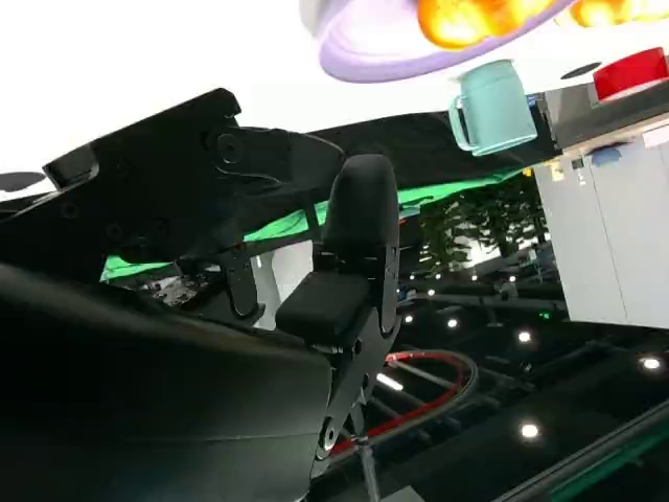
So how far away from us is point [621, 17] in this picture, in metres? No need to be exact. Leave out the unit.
0.31
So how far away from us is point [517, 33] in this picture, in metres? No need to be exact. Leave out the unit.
0.33
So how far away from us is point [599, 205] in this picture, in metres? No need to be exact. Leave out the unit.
2.18
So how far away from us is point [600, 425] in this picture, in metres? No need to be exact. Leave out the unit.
3.11
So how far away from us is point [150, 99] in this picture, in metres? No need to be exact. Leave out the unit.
0.33
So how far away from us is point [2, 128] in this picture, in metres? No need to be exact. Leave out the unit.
0.30
